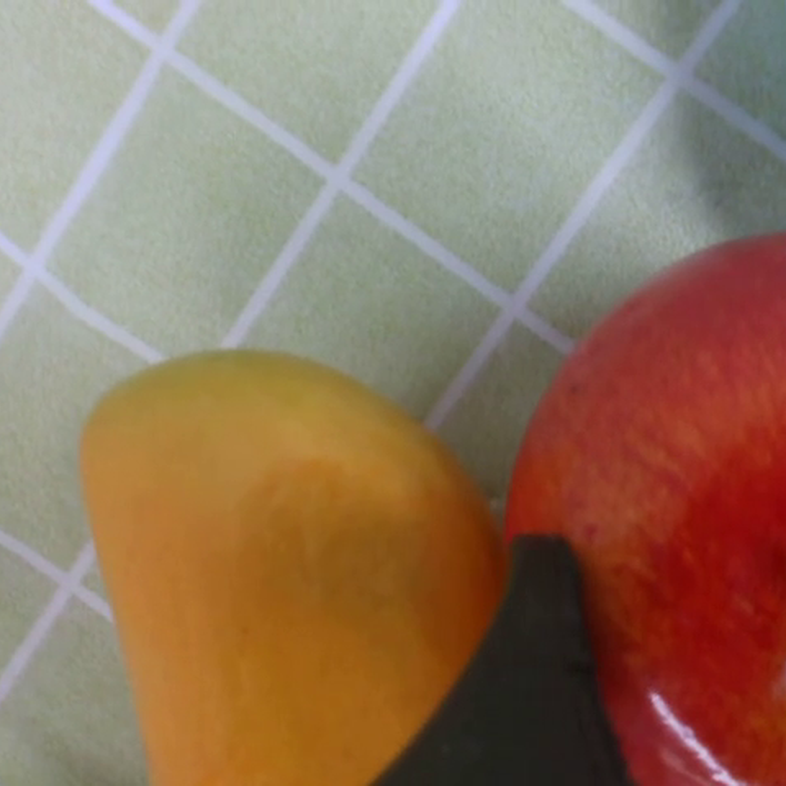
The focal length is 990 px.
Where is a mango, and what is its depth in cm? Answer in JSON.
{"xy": [289, 557], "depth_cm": 14.4}
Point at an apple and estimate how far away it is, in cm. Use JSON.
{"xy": [781, 523], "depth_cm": 9.7}
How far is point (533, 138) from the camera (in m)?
0.17
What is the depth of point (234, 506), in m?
0.15
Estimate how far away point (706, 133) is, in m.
0.17
